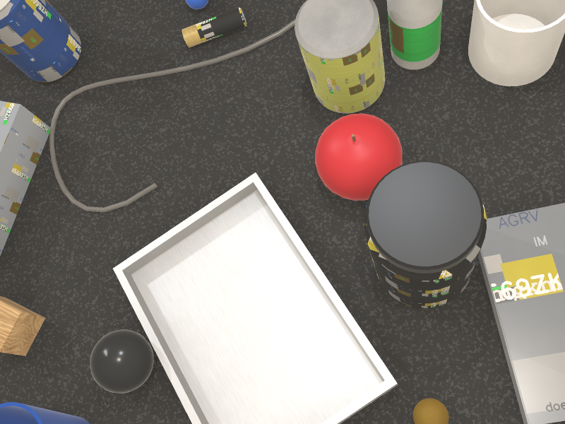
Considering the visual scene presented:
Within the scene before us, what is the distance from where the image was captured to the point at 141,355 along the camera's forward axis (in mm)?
541

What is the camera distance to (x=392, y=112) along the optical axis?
60.9 centimetres

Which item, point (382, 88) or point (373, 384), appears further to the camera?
point (382, 88)

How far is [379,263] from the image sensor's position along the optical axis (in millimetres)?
449

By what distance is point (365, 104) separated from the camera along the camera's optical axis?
1.983ft

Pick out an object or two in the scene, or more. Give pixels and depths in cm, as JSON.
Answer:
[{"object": "battery", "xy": [214, 27], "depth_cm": 66.6}, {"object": "can", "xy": [342, 52], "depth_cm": 51.8}]

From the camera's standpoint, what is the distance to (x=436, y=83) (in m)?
0.609

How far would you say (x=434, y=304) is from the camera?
1.710ft

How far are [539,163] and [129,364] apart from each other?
16.27 inches

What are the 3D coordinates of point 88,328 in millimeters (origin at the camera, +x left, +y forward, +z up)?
(193, 606, -116)

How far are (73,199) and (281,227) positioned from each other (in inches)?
9.16

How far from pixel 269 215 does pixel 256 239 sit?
0.089 ft

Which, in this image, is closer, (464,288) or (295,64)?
(464,288)

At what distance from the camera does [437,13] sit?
0.546m

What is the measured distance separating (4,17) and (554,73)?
0.542m

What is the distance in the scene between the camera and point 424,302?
20.05 inches

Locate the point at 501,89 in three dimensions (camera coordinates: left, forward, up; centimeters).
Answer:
(-21.4, 59.2, 11.9)

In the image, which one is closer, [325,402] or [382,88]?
[325,402]
